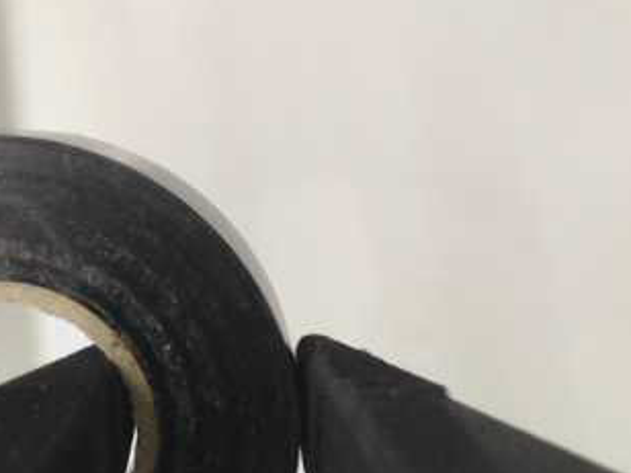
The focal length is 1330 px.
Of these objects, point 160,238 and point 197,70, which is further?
point 197,70

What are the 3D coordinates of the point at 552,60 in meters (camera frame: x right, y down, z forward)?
(0.048, -0.035, 0.278)

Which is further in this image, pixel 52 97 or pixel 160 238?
pixel 52 97

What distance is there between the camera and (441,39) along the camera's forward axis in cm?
27.4

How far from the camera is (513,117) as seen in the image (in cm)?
27.3

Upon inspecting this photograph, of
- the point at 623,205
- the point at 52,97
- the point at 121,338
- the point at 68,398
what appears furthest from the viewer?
the point at 623,205

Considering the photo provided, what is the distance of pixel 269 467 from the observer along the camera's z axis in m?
0.154

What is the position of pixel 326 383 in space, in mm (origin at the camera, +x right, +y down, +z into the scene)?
(1, 15, 138)

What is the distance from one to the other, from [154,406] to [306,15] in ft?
0.438

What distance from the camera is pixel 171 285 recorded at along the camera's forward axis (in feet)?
0.505

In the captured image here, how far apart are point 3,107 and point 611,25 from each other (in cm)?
12.5

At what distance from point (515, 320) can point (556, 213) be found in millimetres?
24

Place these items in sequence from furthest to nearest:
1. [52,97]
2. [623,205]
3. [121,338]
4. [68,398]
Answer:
1. [623,205]
2. [52,97]
3. [121,338]
4. [68,398]

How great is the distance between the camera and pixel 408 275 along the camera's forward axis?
260 millimetres

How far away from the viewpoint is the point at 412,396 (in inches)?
5.01

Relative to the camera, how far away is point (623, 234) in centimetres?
27.3

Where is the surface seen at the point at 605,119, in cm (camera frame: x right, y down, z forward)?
(5.8, -2.3, 27.8)

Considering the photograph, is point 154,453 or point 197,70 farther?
point 197,70

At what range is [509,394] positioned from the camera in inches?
10.21

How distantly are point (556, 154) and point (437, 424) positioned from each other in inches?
6.46

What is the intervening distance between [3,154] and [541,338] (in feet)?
0.458

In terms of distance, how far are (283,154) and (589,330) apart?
0.069 meters

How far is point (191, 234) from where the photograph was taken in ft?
0.503
